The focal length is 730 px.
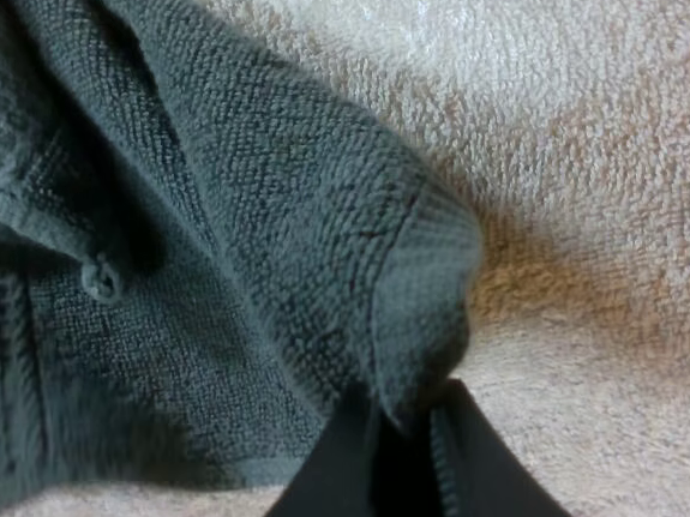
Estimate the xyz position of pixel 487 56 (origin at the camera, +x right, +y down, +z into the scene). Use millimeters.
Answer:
(36, -50, 182)

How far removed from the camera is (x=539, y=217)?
0.183 metres

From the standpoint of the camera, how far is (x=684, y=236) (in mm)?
173

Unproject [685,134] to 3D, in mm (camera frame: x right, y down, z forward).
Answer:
(80, -29, 171)

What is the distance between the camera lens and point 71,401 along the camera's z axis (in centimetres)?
17.8

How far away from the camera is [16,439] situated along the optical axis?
17.8 cm

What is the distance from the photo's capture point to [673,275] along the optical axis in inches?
6.86

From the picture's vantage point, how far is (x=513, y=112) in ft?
0.597

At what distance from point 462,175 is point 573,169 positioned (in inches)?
1.07

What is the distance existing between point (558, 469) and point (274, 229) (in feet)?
0.358

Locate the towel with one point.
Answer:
(420, 311)

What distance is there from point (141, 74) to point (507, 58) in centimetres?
8.7

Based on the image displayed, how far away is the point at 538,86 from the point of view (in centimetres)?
17.9

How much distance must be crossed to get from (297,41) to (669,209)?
10.4 centimetres

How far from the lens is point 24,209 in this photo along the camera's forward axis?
15.9 cm
